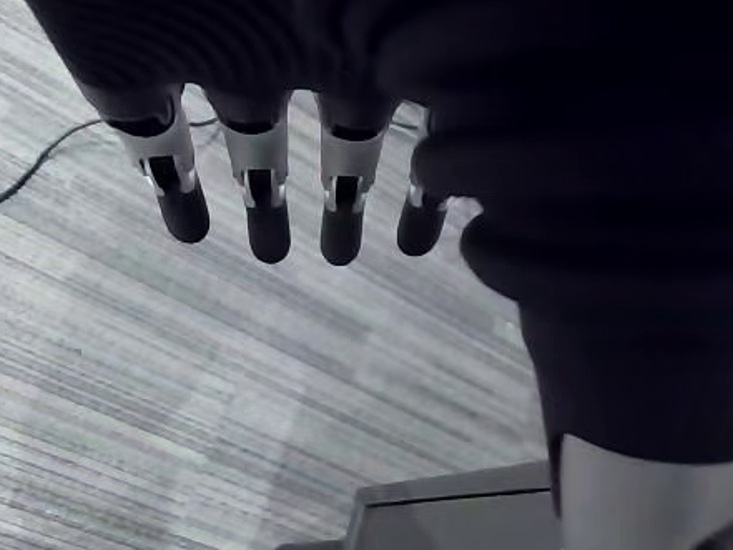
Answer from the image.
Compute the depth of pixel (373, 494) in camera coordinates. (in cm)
41.2 cm
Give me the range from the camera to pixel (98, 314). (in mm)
601 mm
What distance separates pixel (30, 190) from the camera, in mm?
620 mm
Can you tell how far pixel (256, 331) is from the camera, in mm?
679 mm
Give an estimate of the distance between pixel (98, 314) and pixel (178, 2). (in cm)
61.5 cm
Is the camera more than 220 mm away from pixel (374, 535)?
yes
